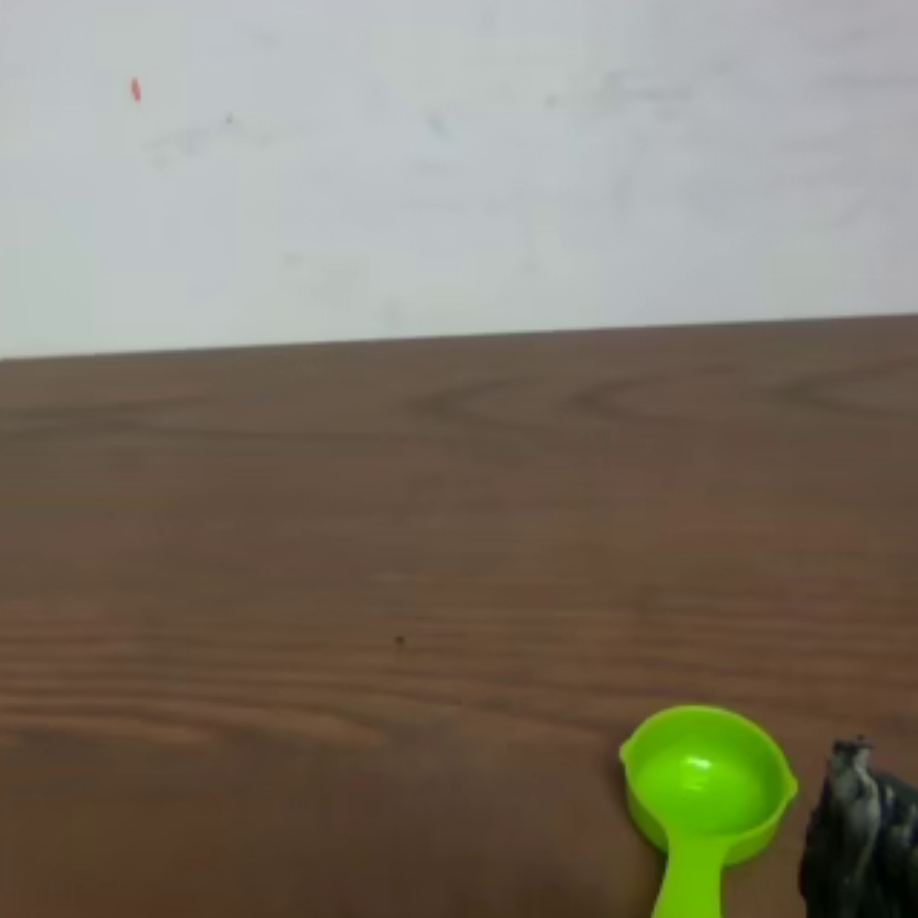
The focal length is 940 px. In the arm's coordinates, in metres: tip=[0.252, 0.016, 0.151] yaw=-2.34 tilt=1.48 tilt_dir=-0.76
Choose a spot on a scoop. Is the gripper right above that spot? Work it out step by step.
Scoop: at (710, 787)
Spot straight below the gripper: below the image
Offset right in the image ≈ 0.087 m
Offset up in the image ≈ 0.129 m
Image right, in the arm's axes = (cos(yaw), sin(yaw)) = (cos(-2.34), sin(-2.34)) = (-0.696, -0.718)
Image up, in the arm's axes = (-sin(yaw), cos(yaw)) = (0.718, -0.696)
Move = offset right × image right + offset up × image up = 0.087 × (-0.696, -0.718) + 0.129 × (0.718, -0.696) = (0.032, -0.152) m
Target = tip + move = (0.252, 0.016) + (0.032, -0.152) = (0.284, -0.136) m
Distance to move = √(0.032² + (-0.152)²) = 0.155 m
Lined up (within 0.02 m)? 0.155 ≥ 0.02, so no
